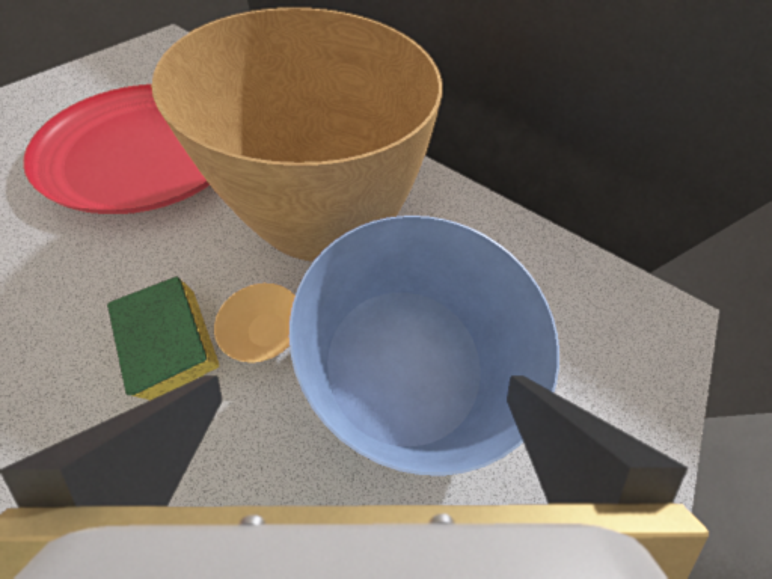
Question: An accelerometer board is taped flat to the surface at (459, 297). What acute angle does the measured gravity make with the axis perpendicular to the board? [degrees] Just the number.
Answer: 79

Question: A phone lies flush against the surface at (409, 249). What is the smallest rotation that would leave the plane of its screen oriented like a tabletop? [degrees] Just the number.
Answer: 87

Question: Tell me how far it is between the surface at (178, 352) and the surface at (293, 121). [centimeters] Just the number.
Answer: 33.1

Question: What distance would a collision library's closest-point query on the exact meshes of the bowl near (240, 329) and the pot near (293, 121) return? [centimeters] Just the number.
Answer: 4.3

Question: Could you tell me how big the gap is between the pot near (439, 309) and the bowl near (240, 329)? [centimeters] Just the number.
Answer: 2.1

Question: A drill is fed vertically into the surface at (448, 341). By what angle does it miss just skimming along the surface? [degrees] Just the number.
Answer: 90

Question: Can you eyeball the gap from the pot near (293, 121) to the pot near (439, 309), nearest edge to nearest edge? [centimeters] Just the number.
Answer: 2.3

